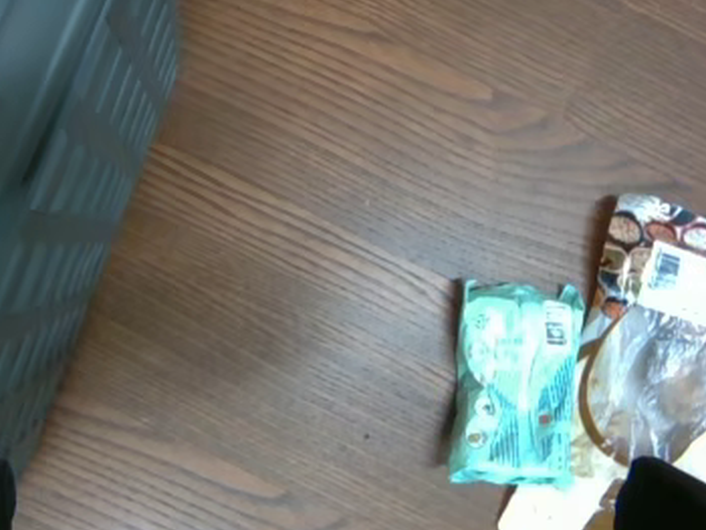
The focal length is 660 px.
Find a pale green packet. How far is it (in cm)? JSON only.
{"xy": [517, 333], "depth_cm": 38.8}
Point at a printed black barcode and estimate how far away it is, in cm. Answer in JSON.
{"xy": [670, 262], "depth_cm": 40.5}
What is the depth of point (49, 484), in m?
0.402
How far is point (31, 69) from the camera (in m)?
0.135
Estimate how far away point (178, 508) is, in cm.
40.4
